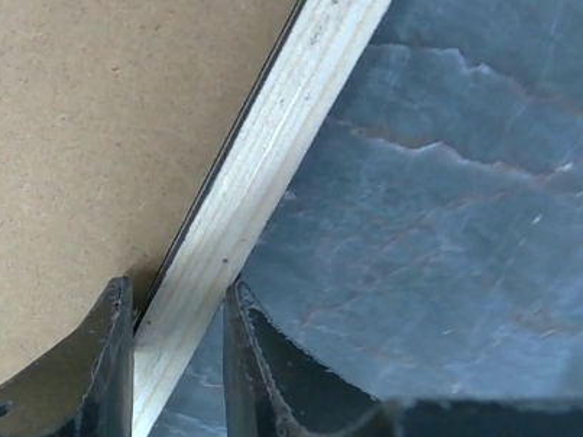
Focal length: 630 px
Tell me the distance from the camera to point (569,317).
7.2 inches.
distance from camera to point (204,68)?
5.6 inches.
closer to camera: point (148,402) or point (540,29)?
Point (148,402).
What depth would a depth sensor at the camera report for point (382,75)?
6.0 inches.
distance from point (569,317) to point (204,68)?
4.7 inches.
What's the straight distance from point (382,75) over to point (222,246)?
2.2 inches.
Tell me the distance from the camera to point (222,246).
5.6 inches.
what depth is point (266,57) at
5.7 inches.
